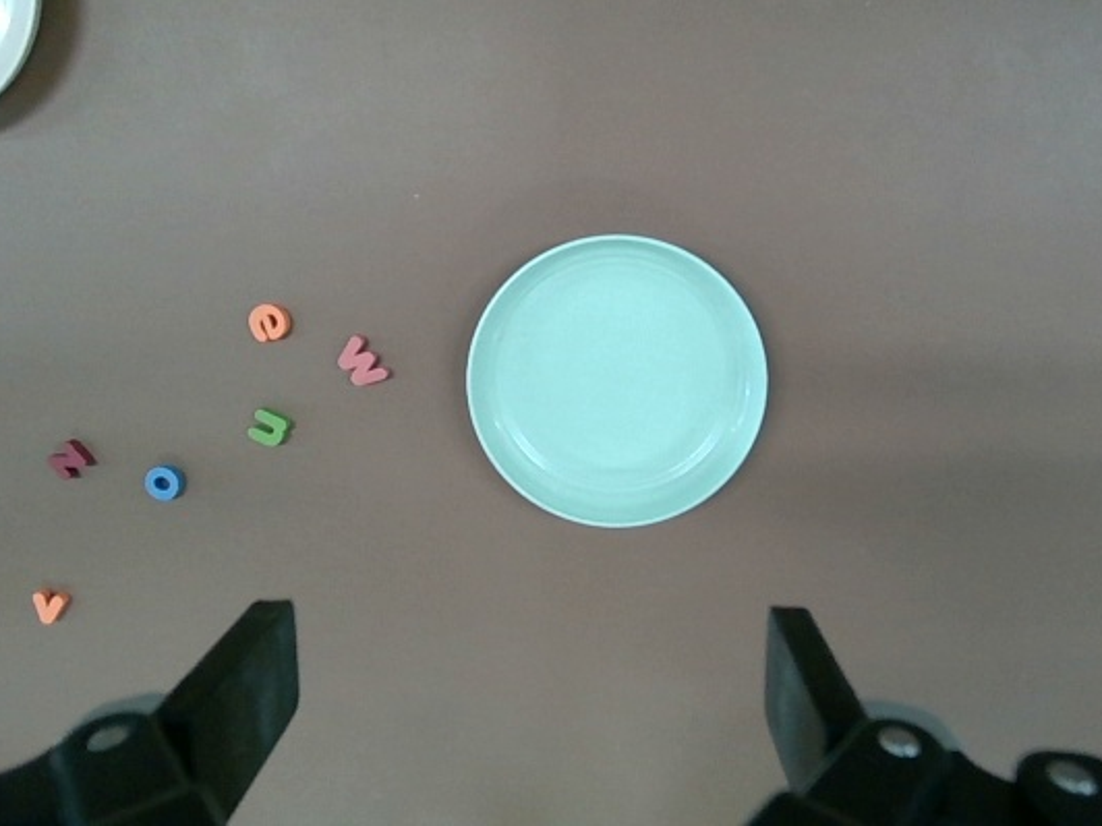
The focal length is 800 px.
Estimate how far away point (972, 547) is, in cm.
56.6
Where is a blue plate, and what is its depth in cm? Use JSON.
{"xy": [616, 365], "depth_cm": 54.7}
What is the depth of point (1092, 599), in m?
0.569
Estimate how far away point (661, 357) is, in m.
0.545
